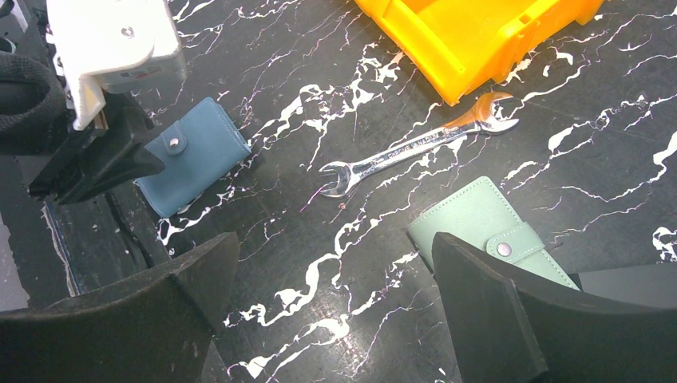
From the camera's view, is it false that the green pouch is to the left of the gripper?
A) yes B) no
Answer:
A
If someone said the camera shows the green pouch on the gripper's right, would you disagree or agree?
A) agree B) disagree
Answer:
A
